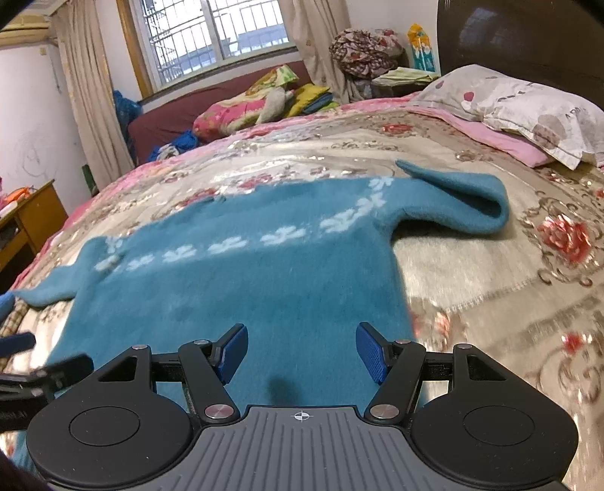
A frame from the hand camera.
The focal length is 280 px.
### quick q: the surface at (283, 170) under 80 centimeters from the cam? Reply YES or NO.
YES.

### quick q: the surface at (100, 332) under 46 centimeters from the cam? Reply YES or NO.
YES.

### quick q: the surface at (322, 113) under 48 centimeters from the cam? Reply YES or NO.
NO.

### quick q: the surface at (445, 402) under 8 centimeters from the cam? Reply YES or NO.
YES.

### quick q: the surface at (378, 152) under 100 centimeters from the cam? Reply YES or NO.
YES.

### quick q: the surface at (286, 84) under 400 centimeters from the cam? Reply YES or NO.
YES.

